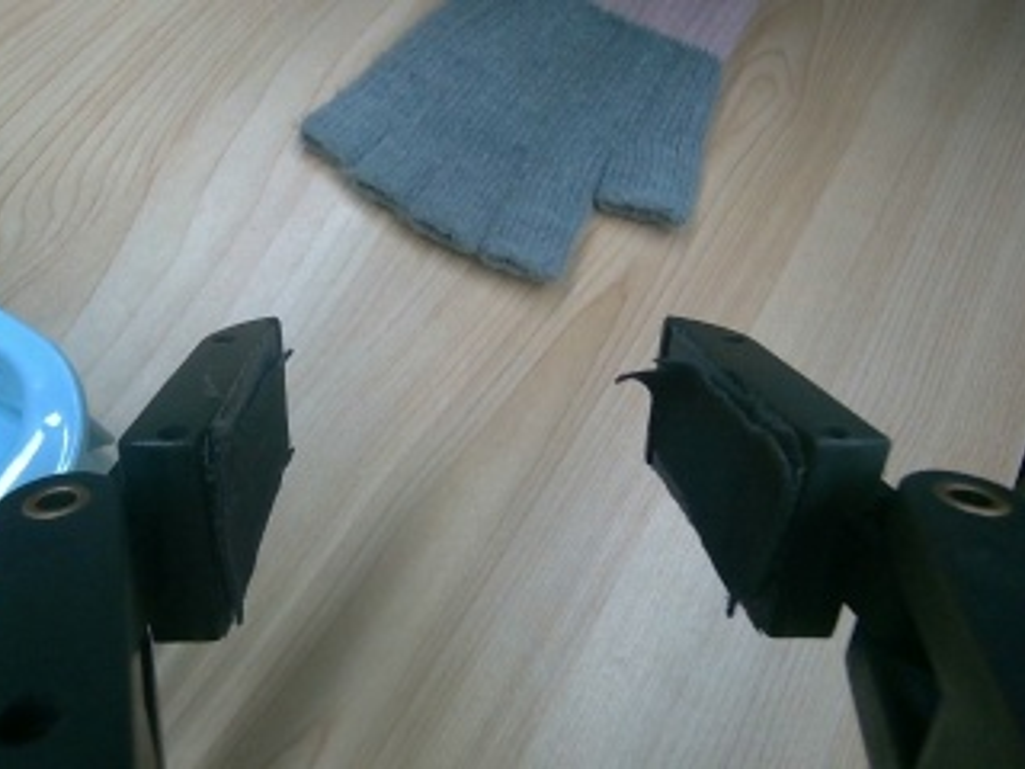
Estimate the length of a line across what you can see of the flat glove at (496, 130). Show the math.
True size ≈ 12.0 cm
Opposite edges: (321, 106), (698, 159)
Size in the image = √((698 - 321)² + (159 - 106)²) = 381 px
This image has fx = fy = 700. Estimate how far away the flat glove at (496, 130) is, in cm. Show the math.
Depth = focal length · true size / size in the image = 700 · 12.0 / 381 = 22.0 cm
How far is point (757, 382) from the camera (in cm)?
8.6
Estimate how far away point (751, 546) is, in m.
0.082
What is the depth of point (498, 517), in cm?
18.0
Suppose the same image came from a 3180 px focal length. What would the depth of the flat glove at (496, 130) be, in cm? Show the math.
Depth = focal length · true size / size in the image = 3180 · 12.0 / 381 = 100.2 cm
